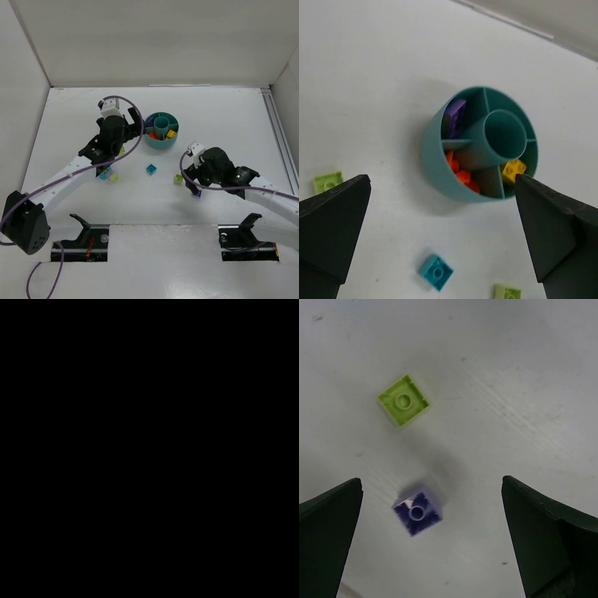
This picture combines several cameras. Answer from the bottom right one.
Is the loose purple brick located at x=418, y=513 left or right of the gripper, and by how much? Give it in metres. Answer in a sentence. Measured left/right from the fingertips, the loose purple brick located at x=418, y=513 sits 0.013 metres left.
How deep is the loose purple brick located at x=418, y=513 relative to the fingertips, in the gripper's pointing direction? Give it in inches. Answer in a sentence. Moving straight along its axis, the tool tip reaches the level of the loose purple brick located at x=418, y=513 after 0.5 inches.
